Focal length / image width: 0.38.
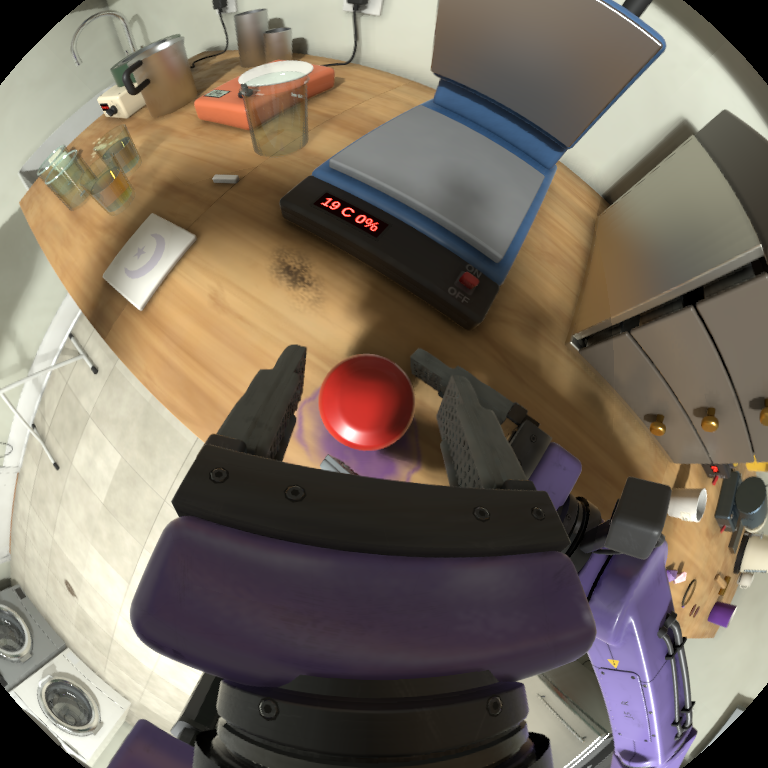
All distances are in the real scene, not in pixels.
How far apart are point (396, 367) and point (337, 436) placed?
0.056 meters

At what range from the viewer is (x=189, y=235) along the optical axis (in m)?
0.227

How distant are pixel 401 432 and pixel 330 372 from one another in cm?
5.8

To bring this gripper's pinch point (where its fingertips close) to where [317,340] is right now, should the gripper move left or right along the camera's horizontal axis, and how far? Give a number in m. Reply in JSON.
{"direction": "left", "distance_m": 0.051}

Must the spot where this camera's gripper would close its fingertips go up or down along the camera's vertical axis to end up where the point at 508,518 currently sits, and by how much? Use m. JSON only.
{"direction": "down", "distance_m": 0.033}

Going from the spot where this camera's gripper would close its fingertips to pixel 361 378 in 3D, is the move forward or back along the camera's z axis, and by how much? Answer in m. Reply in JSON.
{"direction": "forward", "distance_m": 0.023}

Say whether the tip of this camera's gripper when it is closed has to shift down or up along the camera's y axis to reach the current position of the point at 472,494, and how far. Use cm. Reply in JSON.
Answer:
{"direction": "down", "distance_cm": 2.8}

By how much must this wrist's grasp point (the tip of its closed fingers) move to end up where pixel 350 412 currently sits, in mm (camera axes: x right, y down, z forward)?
(-15, 17, 19)

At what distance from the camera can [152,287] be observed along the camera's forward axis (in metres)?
0.214

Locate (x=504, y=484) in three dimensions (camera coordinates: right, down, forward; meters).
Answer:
(0.039, 0.033, 0.087)

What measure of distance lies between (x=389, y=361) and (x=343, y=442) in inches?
2.29

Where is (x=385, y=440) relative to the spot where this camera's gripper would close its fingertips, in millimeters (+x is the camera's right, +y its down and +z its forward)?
(5, 35, 22)

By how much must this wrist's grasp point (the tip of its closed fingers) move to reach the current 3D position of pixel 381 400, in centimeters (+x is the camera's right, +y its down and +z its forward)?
(0.3, 1.0, 2.2)

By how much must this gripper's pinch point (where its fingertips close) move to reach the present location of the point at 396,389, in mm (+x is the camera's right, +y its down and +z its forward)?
(12, 4, 25)

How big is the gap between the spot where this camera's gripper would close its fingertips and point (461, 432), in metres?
0.053

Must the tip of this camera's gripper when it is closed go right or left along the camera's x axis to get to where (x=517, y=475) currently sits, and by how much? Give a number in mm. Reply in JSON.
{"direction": "right", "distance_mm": 51}

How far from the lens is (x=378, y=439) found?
174mm

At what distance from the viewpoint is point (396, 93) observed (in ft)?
1.063

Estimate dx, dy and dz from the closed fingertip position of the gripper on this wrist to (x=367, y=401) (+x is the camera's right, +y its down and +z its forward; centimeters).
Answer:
(-0.5, 1.1, 2.1)

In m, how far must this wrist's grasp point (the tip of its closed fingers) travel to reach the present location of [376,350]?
0.096
